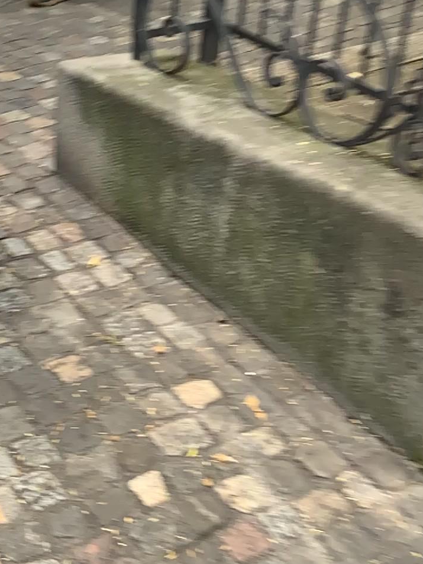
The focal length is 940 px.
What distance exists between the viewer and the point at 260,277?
244cm

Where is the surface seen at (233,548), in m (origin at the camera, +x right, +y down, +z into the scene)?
(0.04, 0.51, 1.90)

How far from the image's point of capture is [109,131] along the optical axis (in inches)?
112

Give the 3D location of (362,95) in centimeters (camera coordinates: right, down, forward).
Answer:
(42, -51, 259)

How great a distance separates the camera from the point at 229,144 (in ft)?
7.84

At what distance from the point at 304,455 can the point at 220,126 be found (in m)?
0.88

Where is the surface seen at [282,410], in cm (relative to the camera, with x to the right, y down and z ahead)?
(17, 30, 228)

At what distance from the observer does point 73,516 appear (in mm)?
1897

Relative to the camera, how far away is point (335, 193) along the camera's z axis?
214 cm

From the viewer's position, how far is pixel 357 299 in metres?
2.19

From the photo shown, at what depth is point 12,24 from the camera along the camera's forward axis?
4.35m

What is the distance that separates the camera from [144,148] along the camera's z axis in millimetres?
2719

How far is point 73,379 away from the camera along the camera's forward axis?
2.26m
